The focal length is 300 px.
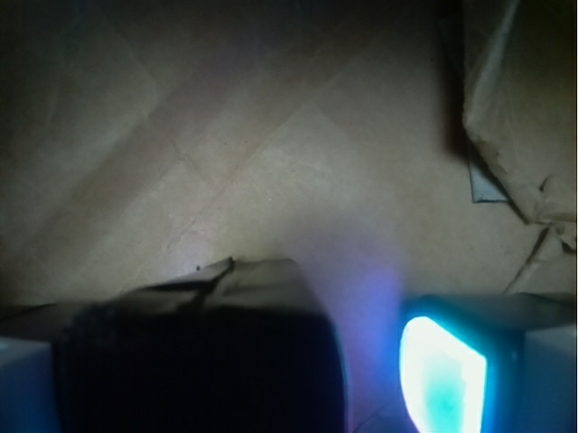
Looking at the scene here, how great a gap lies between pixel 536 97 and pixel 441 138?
0.093ft

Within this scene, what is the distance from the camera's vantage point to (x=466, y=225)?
6.4cm

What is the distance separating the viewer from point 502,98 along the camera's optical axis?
0.07 metres

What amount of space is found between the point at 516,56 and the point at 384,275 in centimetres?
6.5

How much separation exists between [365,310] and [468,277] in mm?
24

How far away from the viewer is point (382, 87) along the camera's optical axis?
0.224 feet

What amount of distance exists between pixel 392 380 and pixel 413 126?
2.20 inches

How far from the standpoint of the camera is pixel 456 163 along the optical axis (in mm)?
66

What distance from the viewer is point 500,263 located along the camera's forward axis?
0.06 meters

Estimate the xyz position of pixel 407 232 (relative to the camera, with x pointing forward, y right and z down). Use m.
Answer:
(0.064, 0.029, 0.002)

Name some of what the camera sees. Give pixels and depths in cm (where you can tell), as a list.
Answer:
- black box (198, 360)
- crumpled bag wall (520, 126): 6.5 cm

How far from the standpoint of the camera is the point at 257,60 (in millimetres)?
70

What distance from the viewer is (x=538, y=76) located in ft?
0.22

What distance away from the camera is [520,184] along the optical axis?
0.211 ft

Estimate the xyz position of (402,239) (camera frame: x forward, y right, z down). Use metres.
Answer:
(0.064, 0.028, 0.004)
